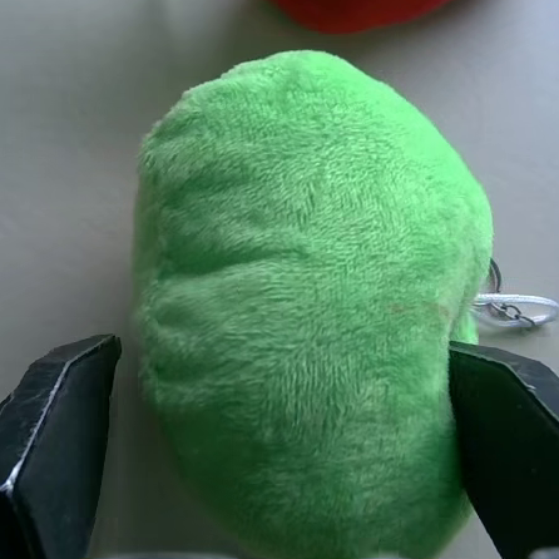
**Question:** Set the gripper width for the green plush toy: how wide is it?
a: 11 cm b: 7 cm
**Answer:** b

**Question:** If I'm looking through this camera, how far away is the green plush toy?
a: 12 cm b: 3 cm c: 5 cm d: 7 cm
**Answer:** d

